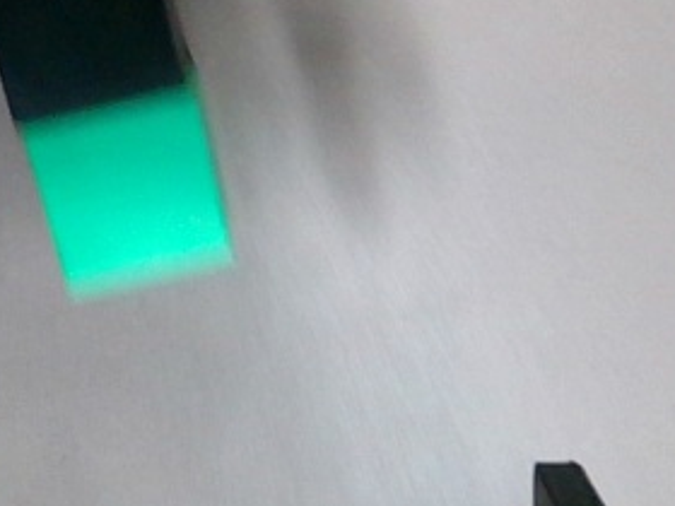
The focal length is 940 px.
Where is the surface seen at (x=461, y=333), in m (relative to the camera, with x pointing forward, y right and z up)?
(0.240, 0.031, -0.020)

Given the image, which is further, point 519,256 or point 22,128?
point 519,256

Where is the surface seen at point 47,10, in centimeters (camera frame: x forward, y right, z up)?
(17.7, -5.7, 4.7)

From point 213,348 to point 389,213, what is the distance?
55 mm

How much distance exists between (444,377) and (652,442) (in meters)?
0.061

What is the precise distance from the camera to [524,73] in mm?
219

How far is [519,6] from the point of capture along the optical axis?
21.4cm

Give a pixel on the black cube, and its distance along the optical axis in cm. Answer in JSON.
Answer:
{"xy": [83, 18], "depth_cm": 17.8}

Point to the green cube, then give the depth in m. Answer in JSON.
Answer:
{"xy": [124, 191], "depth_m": 0.189}

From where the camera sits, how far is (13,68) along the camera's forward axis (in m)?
0.180

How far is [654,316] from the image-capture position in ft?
0.804

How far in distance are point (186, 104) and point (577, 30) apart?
9.6 centimetres

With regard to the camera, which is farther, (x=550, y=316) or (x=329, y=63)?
(x=550, y=316)

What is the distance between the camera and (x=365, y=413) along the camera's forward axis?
24.5cm

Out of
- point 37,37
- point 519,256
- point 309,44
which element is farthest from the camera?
point 519,256

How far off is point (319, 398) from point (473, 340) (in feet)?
0.137

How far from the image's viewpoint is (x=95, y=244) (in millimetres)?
192

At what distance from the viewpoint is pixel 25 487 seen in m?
0.241

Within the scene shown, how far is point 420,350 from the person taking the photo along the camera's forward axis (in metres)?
0.241
